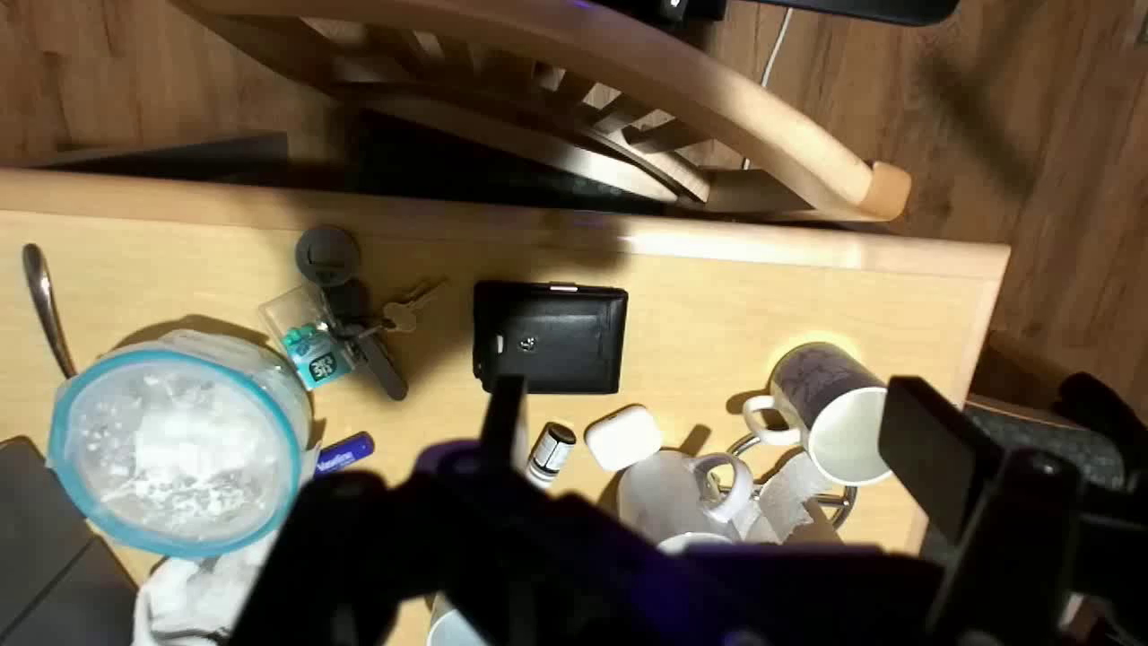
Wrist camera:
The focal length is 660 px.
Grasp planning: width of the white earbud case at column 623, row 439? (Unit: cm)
6.0cm.
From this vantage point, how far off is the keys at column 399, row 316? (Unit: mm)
509mm.
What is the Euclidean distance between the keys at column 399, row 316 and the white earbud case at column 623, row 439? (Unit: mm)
205mm.
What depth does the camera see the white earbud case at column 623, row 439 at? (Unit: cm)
54.1cm.
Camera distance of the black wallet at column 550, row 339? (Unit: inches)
19.9in.
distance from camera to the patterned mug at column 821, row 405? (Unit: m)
0.474m.
